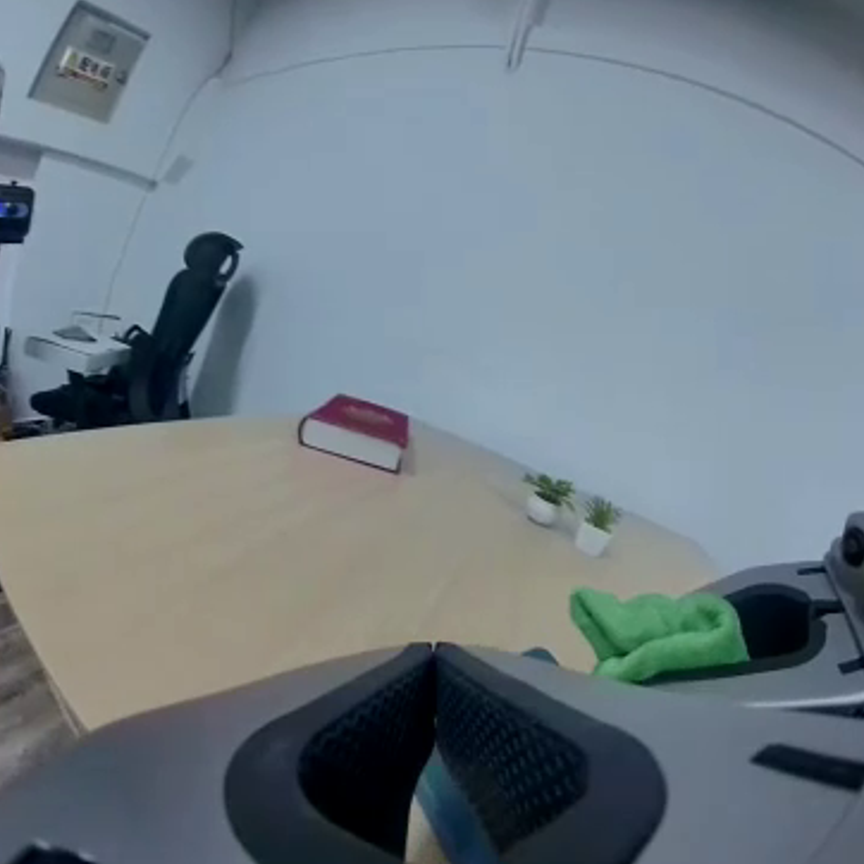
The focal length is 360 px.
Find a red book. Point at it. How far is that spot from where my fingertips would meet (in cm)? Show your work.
Where the fingertips would meet: pixel (456, 629), depth ≈ 11.0 cm
Red book: pixel (354, 433), depth ≈ 57.1 cm
Forward = object depth - fingertip depth = 57.1 - 11.0 = 46.1 cm
Right of the fingertips ≈ -13.1 cm
Down from the fingertips ≈ -10.1 cm
Straight-line distance = sqrt(forward^2 + right^2 + down^2) = sqrt(46.1^2 + (-13.1)^2 + (-10.1)^2) = 49.0 cm
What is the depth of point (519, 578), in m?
0.413
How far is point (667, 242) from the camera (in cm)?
86.5
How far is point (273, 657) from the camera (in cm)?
20.7
